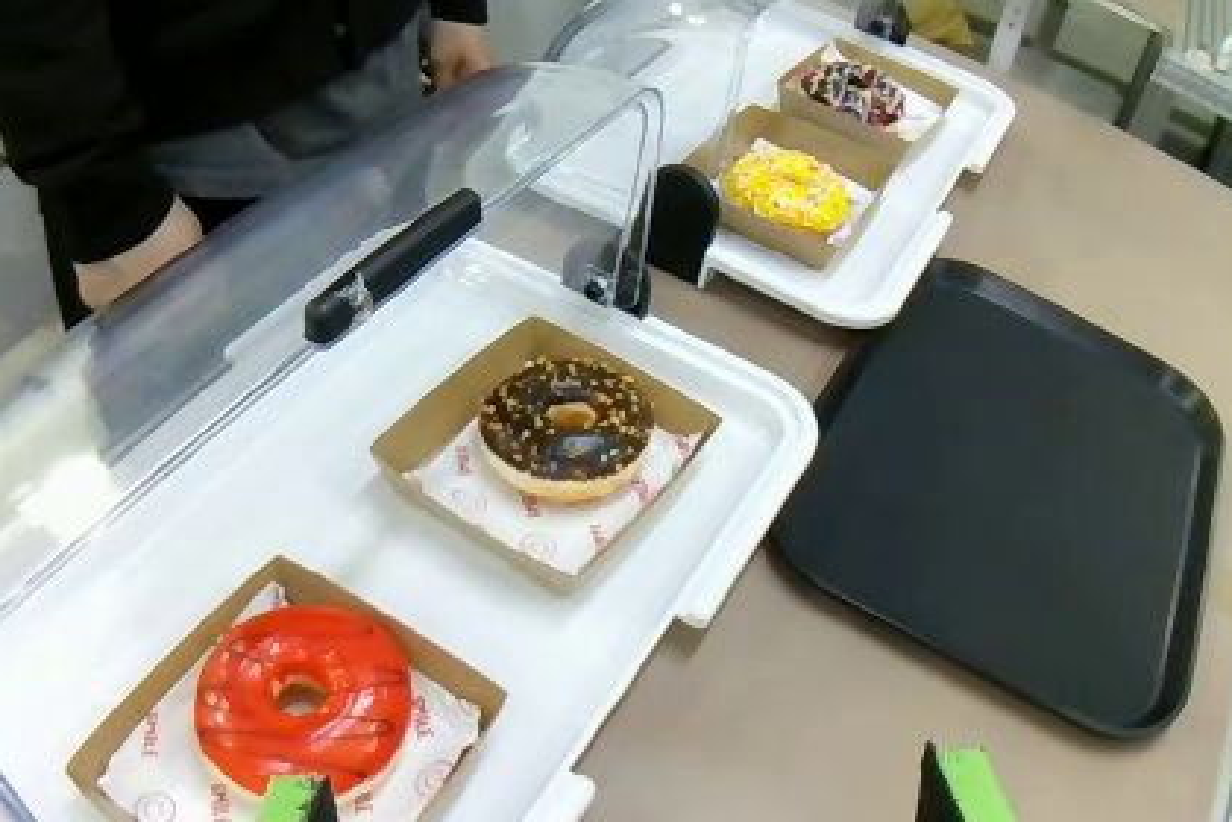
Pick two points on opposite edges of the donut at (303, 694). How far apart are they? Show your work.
Physical size ≈ 9.2 cm
Edge pixels: (198, 695), (412, 702)
Size in the image = √((412 - 198)² + (702 - 695)²) = 214 px
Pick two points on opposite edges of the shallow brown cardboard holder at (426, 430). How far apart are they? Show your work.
Physical size ≈ 13.4 cm
Edge pixels: (444, 382), (655, 515)
Size in the image = √((655 - 444)² + (515 - 382)²) = 249 px
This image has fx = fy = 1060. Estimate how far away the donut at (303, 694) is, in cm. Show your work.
Depth = focal length × physical size / size in the image = 1060 × 9.2 / 214 = 45.6 cm
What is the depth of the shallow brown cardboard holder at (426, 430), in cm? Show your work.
Depth = focal length × physical size / size in the image = 1060 × 13.4 / 249 = 57.0 cm
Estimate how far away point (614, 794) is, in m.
0.457
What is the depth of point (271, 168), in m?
0.736
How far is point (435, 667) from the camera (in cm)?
45.9
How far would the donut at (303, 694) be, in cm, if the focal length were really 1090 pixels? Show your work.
Depth = focal length × physical size / size in the image = 1090 × 9.2 / 214 = 46.9 cm
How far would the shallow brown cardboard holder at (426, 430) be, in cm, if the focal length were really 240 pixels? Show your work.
Depth = focal length × physical size / size in the image = 240 × 13.4 / 249 = 12.9 cm
